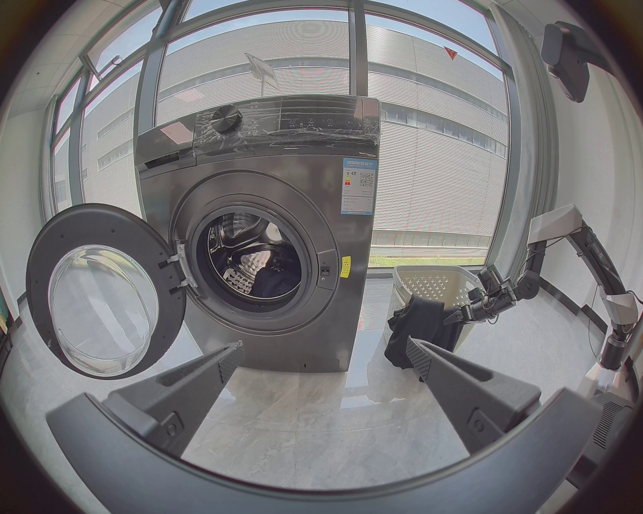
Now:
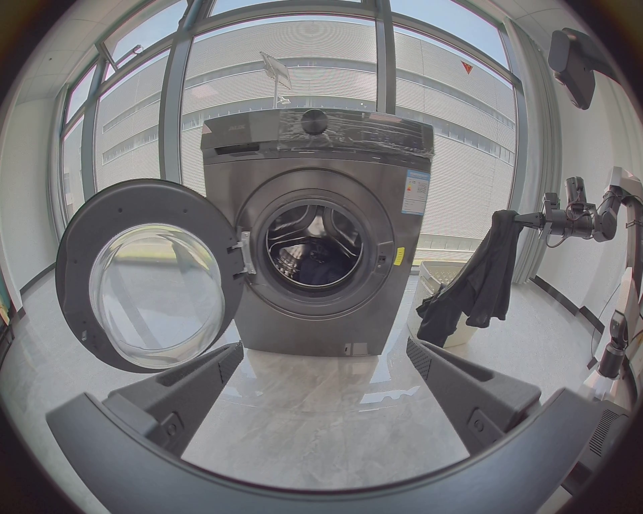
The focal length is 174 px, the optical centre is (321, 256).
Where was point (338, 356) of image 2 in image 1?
[299, 372]
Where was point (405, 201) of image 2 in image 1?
[344, 199]
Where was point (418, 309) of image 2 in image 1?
[389, 322]
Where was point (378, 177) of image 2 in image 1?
[305, 172]
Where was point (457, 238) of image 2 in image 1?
[446, 237]
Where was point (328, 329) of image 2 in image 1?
[280, 344]
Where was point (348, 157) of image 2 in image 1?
[266, 152]
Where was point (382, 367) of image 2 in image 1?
[347, 385]
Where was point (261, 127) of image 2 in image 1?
[179, 134]
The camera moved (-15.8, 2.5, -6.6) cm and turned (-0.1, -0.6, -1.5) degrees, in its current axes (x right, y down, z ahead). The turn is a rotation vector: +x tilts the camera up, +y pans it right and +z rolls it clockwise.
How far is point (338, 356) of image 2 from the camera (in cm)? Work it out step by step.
Match in image 1: (299, 372)
Lens distortion: too large to triangulate
Depth ≈ 65.5 cm
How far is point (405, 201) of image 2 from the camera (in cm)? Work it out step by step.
Match in image 1: (344, 199)
Lens distortion: too large to triangulate
Depth ≈ 40.0 cm
